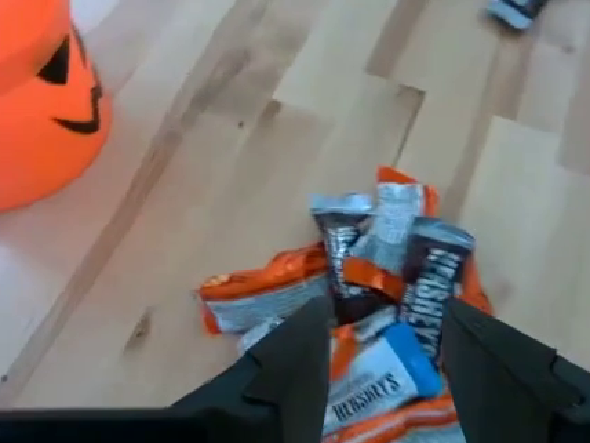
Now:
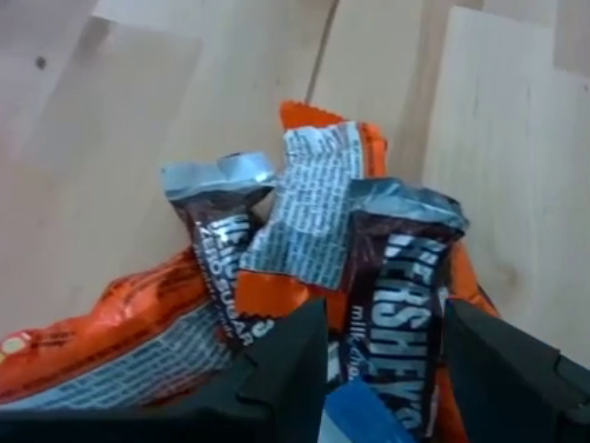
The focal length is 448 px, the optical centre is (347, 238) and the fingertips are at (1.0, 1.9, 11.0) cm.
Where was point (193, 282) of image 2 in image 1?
[322, 259]
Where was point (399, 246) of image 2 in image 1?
[436, 255]
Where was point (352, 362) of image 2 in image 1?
[402, 314]
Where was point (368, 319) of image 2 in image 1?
[414, 292]
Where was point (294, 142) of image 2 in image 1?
[384, 191]
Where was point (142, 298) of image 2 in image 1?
[296, 262]
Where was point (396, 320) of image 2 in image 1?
[429, 295]
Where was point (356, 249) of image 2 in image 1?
[412, 253]
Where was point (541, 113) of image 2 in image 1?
[542, 191]
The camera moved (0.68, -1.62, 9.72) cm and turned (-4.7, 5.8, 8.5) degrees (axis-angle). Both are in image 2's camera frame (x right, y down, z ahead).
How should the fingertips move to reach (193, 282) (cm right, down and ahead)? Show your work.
Same point in image 1: (322, 259)
Lens distortion: small
Without the rotation = (322, 259) rotated by (4.7, -5.8, -8.5) degrees = (277, 229)
Shift in x = 277 − 193 = 84 px
Pixels from centre = 277 − 347 = -70 px
Depth = (focal length × move right − pixels from centre × move ahead) ÷ shift = (448 × 0.68 − (-70) × 9.72) ÷ 84 = (304.64 − (-680.4)) ÷ 84 = 985.04 ÷ 84 = 11.7 cm
Right of the camera = (x − centre x) × depth ÷ focal length = (193 − 347) × 11.7 ÷ 448 = -4.0 cm
Down from the camera = (y − centre y) × depth ÷ focal length = (282 − 238) × 11.7 ÷ 448 = 1.1 cm
From the fingertips = (right, down, depth) − fingertips = (-4.0, 1.1, 11.7) − (1.0, 1.9, 11.0) = (-5.0, -0.8, 0.7) cm
Between the fingers? no
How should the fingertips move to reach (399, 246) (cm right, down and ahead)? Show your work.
Same point in image 1: (436, 255)
Lens distortion: small
Without the rotation = (436, 255) rotated by (4.7, -5.8, -8.5) degrees = (389, 209)
Shift in y = 209 − 246 = -37 px
Pixels from centre = 209 − 238 = -29 px
Depth = (focal length × move down − pixels from centre × move ahead) ÷ shift = (448 × (-1.62) − (-29) × 9.72) ÷ (-37) = (-725.76 − (-281.88)) ÷ (-37) = -443.88 ÷ (-37) = 12.0 cm
Right of the camera = (x − centre x) × depth ÷ focal length = (399 − 347) × 12.0 ÷ 448 = 1.4 cm
Down from the camera = (y − centre y) × depth ÷ focal length = (246 − 238) × 12.0 ÷ 448 = 0.2 cm
From the fingertips = (right, down, depth) − fingertips = (1.4, 0.2, 12.0) − (1.0, 1.9, 11.0) = (0.4, -1.7, 1.0) cm
Between the fingers? no
